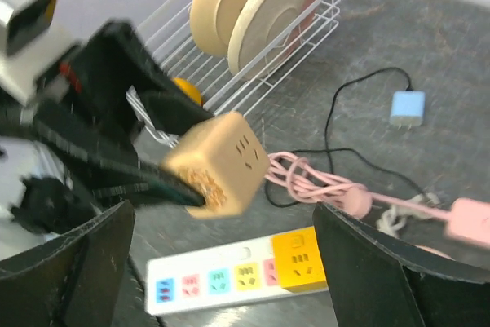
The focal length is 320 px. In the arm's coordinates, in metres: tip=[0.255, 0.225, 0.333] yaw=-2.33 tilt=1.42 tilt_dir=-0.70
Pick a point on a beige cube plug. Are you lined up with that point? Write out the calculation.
Beige cube plug: pixel (221, 158)
Where the gripper would land if lowered vertically: (317, 304)
Error right in the picture ≈ -0.017 m
Error up in the picture ≈ 0.056 m
Picture right, in the arm's axes = (cos(yaw), sin(yaw)) = (cos(-2.33), sin(-2.33)) = (-0.688, -0.725)
Picture up, in the arm's axes = (-sin(yaw), cos(yaw)) = (0.725, -0.688)
Move = error right × picture right + error up × picture up = -0.017 × (-0.688, -0.725) + 0.056 × (0.725, -0.688) = (0.052, -0.026) m
Target = tip + move = (0.255, 0.225) + (0.052, -0.026) = (0.307, 0.199) m
Length of the move = √(0.052² + (-0.026)²) = 0.058 m
Lined up (within 0.02 m)? 0.058 ≥ 0.02, so no
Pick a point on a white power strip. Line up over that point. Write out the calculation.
White power strip: pixel (235, 274)
Where the gripper would land if lowered vertically: (317, 304)
Error right in the picture ≈ -0.099 m
Error up in the picture ≈ 0.040 m
Picture right, in the arm's axes = (cos(yaw), sin(yaw)) = (cos(-2.33), sin(-2.33)) = (-0.688, -0.725)
Picture up, in the arm's axes = (-sin(yaw), cos(yaw)) = (0.725, -0.688)
Move = error right × picture right + error up × picture up = -0.099 × (-0.688, -0.725) + 0.040 × (0.725, -0.688) = (0.097, 0.044) m
Target = tip + move = (0.255, 0.225) + (0.097, 0.044) = (0.352, 0.269) m
Length of the move = √(0.097² + 0.044²) = 0.107 m
Lined up before moving (within 0.02 m)? 0.107 ≥ 0.02, so no
